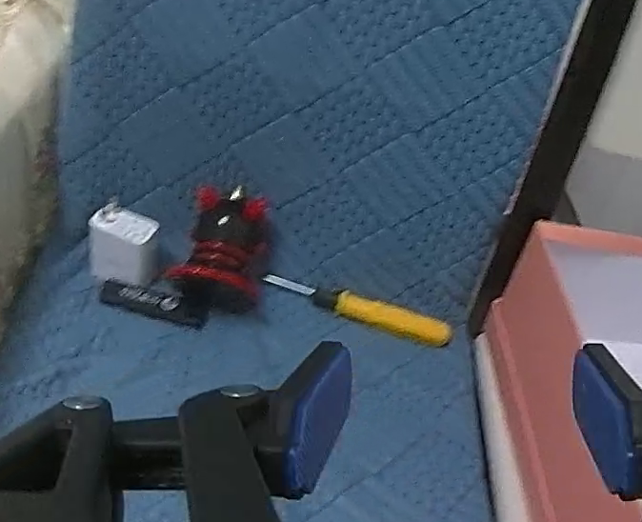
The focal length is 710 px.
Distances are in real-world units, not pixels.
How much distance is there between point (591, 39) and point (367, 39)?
6.51 inches

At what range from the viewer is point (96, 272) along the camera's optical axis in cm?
56.6

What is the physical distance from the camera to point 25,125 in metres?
0.514

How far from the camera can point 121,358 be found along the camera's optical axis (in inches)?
20.08

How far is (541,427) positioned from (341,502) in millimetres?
148

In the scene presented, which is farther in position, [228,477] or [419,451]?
[419,451]

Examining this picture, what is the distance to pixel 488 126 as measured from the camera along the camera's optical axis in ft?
1.678

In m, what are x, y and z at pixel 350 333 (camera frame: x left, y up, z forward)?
(-0.023, -0.059, 0.579)

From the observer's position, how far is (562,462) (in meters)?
0.434

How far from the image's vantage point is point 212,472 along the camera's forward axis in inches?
3.41

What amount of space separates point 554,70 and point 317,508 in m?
0.347

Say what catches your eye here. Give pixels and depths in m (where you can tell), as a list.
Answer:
- blue quilted chair seat (402, 437): 0.509 m
- red-and-black coiled cable (224, 249)
- white charger (124, 244): 0.541 m
- small black stick (153, 304): 0.550 m
- yellow-handled screwdriver (379, 314): 0.585 m

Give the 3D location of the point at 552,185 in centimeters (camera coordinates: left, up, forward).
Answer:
(-18.2, 5.9, 53.8)

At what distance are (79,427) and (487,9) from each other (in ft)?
1.458

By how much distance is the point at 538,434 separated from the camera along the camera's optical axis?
47.4 centimetres

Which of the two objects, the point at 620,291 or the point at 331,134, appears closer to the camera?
the point at 331,134

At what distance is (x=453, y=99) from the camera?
0.504 meters

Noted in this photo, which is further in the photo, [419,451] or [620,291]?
[620,291]
